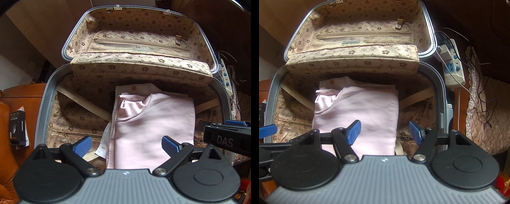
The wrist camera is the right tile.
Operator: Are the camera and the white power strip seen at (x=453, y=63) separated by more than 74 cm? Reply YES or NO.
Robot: NO
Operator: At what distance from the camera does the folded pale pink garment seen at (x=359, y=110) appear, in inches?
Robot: It's 10.2 in away.
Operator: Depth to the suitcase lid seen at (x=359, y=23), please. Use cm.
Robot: Roughly 40.3 cm.
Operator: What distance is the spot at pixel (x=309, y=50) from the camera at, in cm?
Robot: 25.4 cm, roughly.
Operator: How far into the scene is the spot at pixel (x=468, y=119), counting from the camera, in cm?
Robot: It's roughly 34.3 cm from the lens.
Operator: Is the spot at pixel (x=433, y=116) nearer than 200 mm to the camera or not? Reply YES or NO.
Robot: NO
